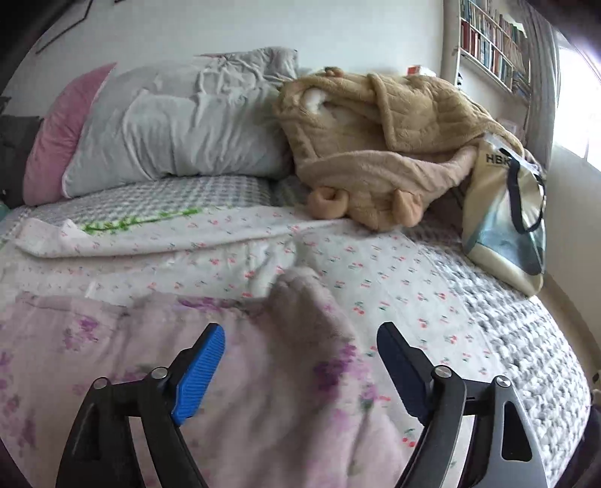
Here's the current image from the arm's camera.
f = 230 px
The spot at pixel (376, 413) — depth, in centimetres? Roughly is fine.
approx. 13 centimetres
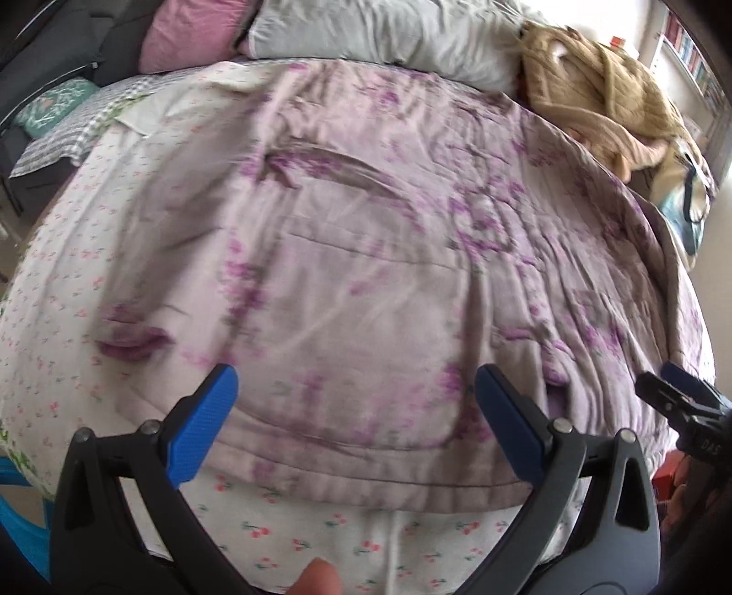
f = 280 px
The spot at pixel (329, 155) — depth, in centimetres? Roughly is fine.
approx. 30 centimetres
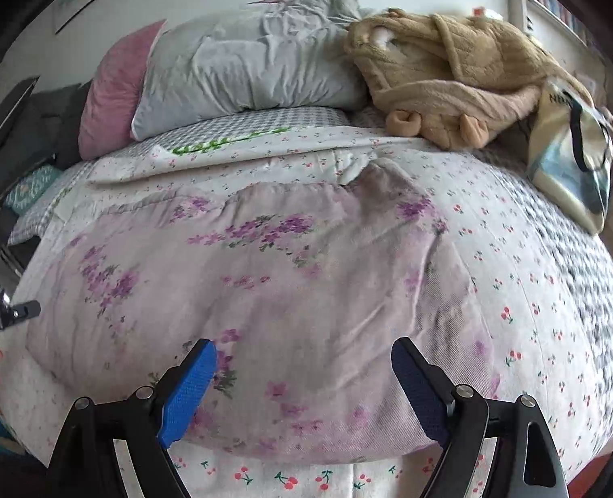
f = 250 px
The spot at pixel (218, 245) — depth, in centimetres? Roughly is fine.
approx. 21 centimetres
